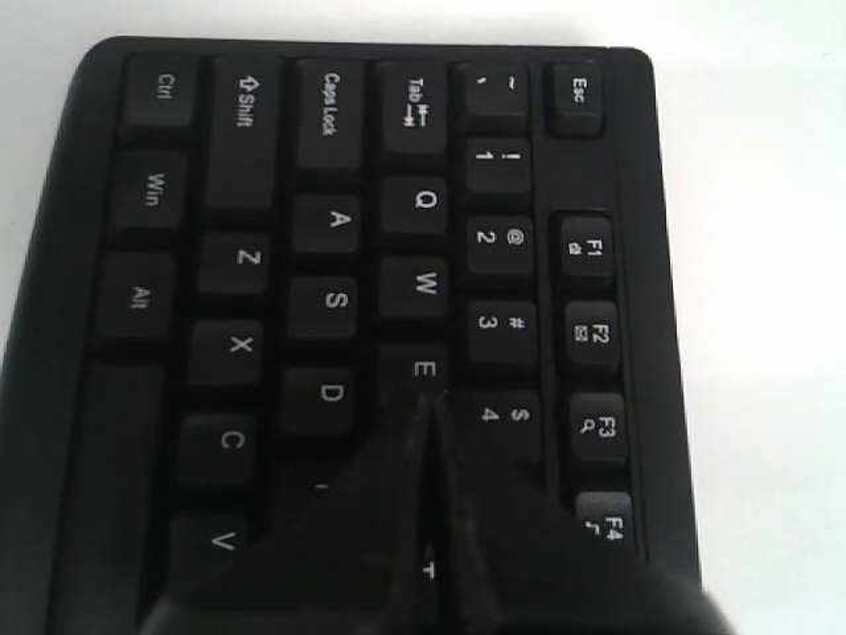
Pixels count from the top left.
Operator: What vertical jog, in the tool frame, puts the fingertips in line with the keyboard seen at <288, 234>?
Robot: Go 36 millimetres up.
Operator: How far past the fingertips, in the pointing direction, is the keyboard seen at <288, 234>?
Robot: Roughly 35 millimetres ahead of the tips.
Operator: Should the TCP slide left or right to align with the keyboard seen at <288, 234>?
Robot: Looks like left.
